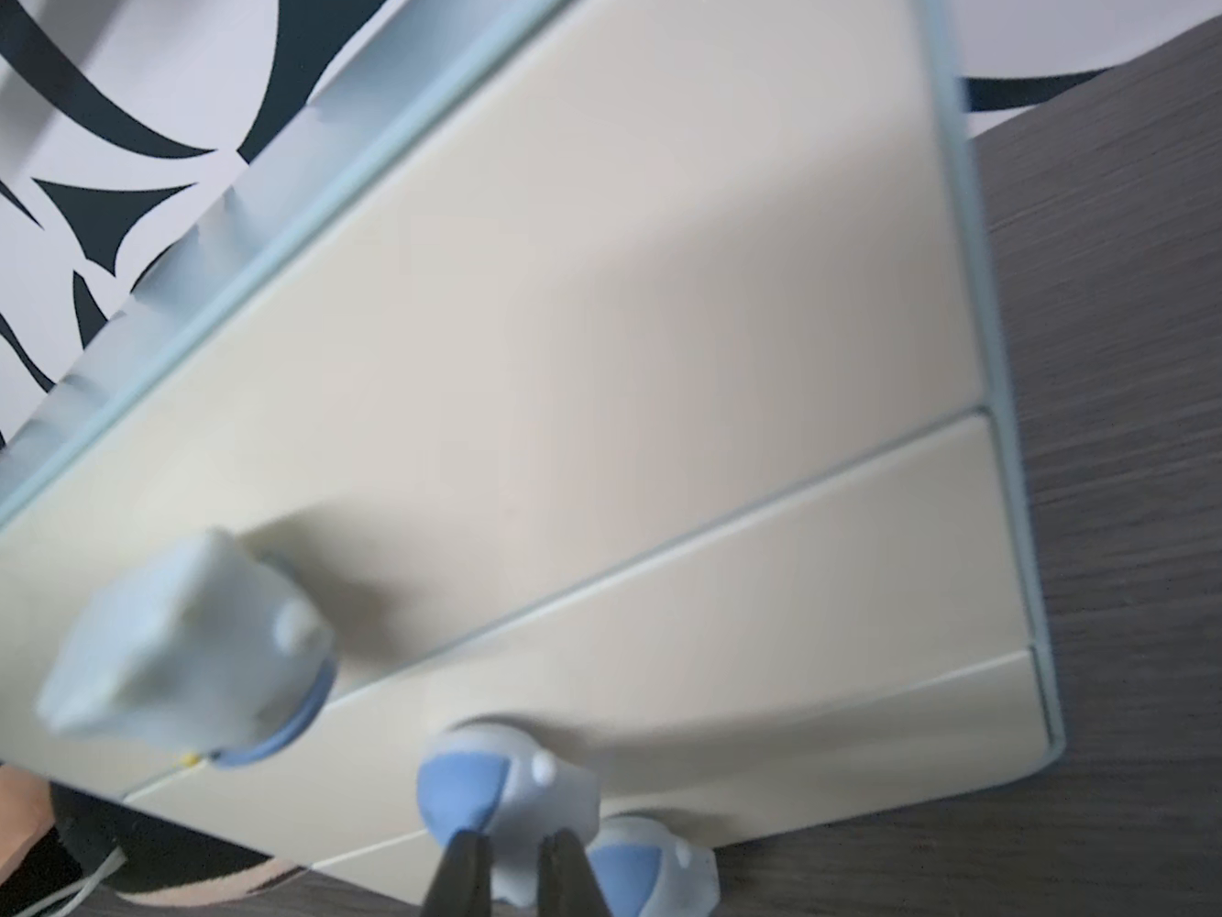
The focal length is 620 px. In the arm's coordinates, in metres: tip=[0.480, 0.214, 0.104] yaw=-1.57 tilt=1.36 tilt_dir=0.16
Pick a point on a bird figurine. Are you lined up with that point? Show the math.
Bird figurine: at (652, 870)
Spot straight below the gripper: (531, 857)
Error right in the image ≈ 0.000 m
Error up in the image ≈ 0.009 m, after correcting for the viewing angle (in raw pixels, the point is below the landing spot)
Image right, in the arm's axes = (cos(yaw), sin(yaw)) = (cos(-1.57), sin(-1.57)) = (0.001, -1.000)
Image up, in the arm's axes = (-sin(yaw), cos(yaw)) = (1.000, 0.001)
Move = error right · image right + error up · image up = 0.000 · (0.001, -1.000) + 0.009 · (1.000, 0.001) = (0.009, 0.000) m
Target = tip + move = (0.480, 0.214) + (0.009, 0.000) = (0.489, 0.214) m
Distance to move = √(0.009² + 0.000²) = 0.009 m
Lined up (within 0.02 m)? 0.009 < 0.02, so yes
